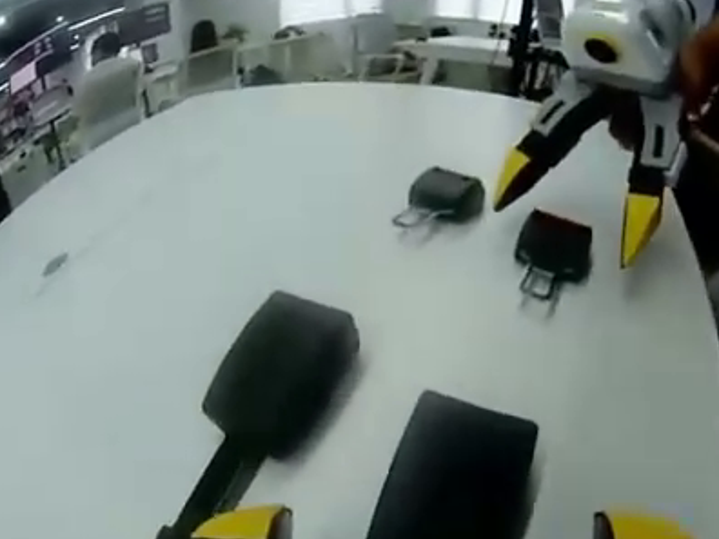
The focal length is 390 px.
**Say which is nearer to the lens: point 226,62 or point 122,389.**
point 122,389

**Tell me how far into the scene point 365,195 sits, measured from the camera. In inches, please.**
13.6

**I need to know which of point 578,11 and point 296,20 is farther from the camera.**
point 296,20

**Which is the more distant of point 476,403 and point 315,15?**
point 315,15

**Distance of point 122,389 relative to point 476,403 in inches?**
8.3

